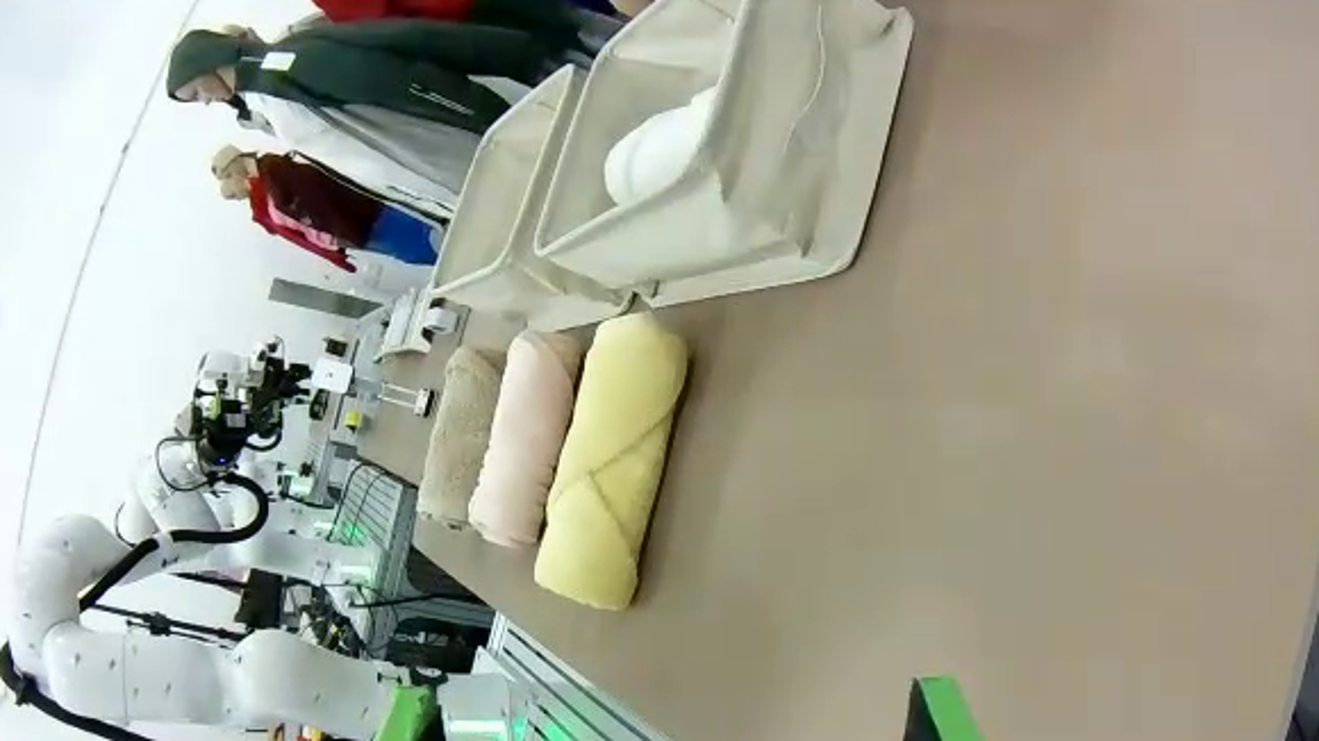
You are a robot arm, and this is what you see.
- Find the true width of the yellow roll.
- roughly 79 mm
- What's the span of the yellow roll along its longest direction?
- roughly 220 mm
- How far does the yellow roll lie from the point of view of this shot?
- roughly 606 mm
